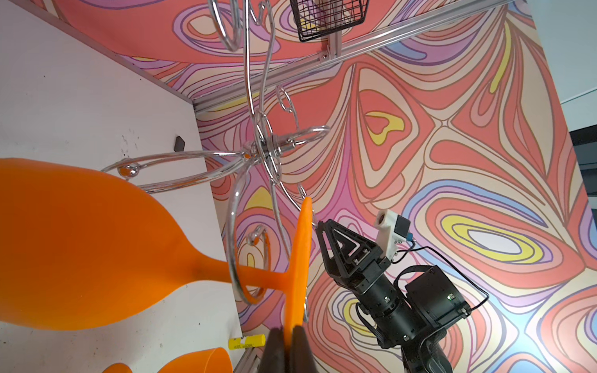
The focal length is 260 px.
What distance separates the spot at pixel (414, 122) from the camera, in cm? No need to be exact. about 75 cm
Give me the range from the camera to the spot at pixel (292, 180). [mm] about 802 mm
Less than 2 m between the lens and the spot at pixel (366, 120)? yes
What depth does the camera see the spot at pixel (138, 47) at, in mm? about 545 mm
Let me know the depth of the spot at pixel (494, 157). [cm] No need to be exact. about 72 cm
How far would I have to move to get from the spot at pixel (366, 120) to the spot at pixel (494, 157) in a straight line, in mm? about 333 mm
